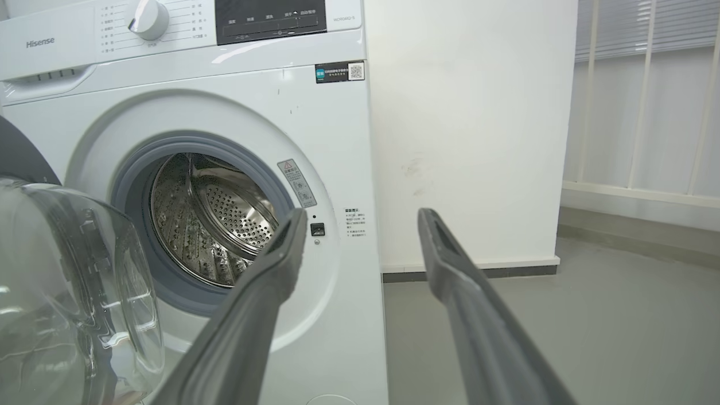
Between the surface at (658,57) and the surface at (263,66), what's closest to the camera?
The surface at (263,66)
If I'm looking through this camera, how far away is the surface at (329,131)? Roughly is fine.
40 cm
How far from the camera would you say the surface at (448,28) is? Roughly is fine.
86 cm
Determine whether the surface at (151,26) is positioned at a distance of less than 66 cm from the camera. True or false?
True
